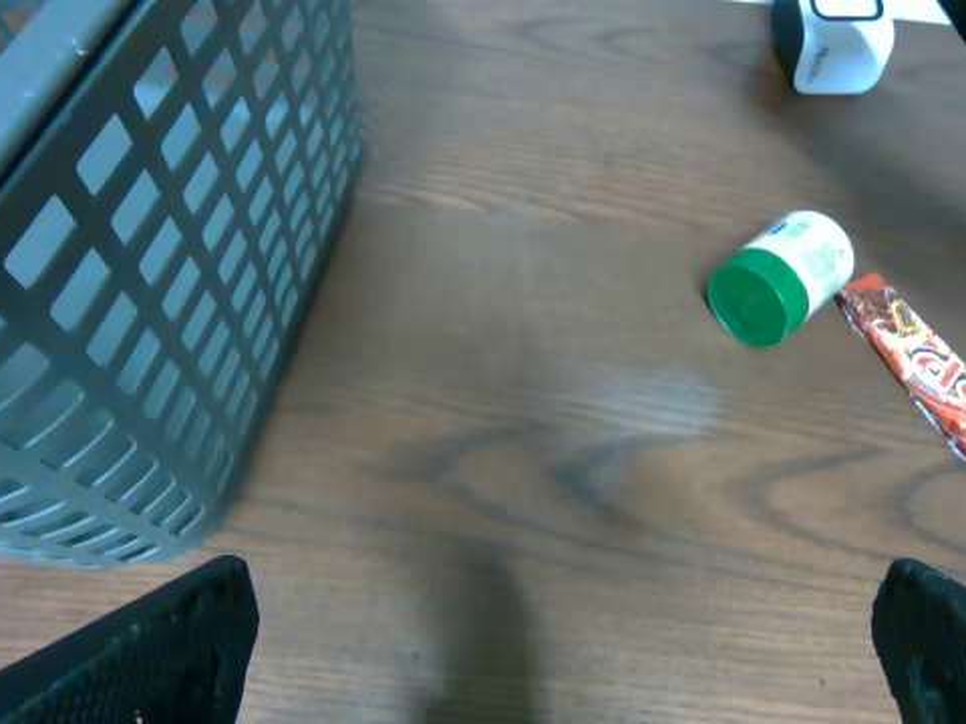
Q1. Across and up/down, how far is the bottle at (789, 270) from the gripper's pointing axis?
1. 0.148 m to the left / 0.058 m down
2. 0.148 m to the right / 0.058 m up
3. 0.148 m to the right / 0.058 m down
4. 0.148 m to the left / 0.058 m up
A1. 3.

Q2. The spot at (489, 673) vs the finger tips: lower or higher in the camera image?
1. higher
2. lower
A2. 2.

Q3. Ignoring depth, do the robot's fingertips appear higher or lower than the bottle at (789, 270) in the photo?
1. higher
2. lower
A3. 2.

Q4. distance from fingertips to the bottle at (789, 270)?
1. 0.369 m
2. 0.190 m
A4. 1.

